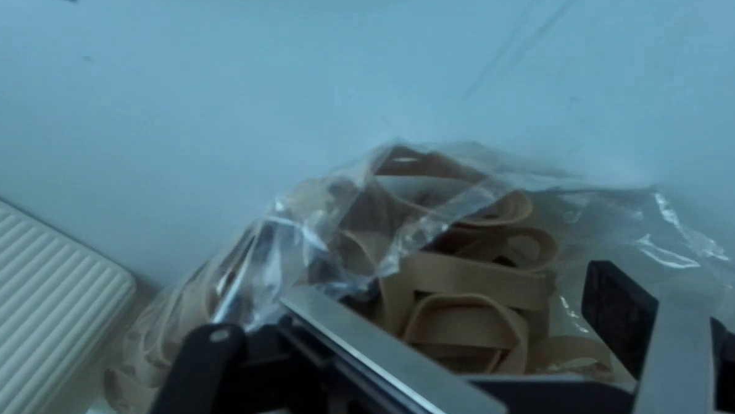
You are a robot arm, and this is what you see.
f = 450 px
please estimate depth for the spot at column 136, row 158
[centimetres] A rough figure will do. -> 22 centimetres
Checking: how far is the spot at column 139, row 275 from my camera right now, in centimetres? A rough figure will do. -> 28 centimetres
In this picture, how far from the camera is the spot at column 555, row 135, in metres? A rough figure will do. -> 0.16 metres
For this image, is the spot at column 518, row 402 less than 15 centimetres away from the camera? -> Yes
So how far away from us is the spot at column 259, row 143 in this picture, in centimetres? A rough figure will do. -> 19 centimetres
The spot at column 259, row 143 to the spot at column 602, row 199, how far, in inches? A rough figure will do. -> 5 inches
